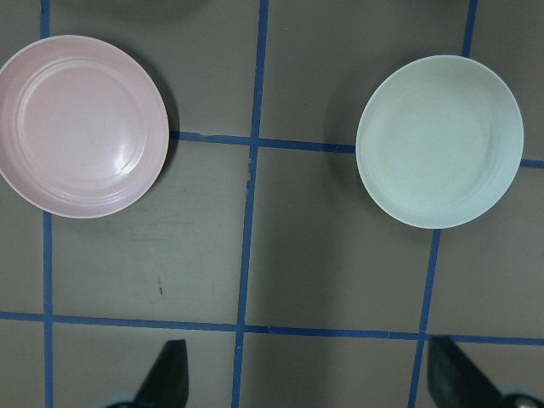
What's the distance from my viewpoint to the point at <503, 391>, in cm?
~54.7 cm.
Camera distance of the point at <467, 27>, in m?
~0.466 m.
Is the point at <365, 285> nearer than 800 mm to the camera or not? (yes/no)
Yes.
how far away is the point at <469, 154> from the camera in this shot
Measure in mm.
~484 mm.
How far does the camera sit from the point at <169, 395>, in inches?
~4.9 in.
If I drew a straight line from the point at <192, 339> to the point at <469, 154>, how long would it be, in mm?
~420 mm.
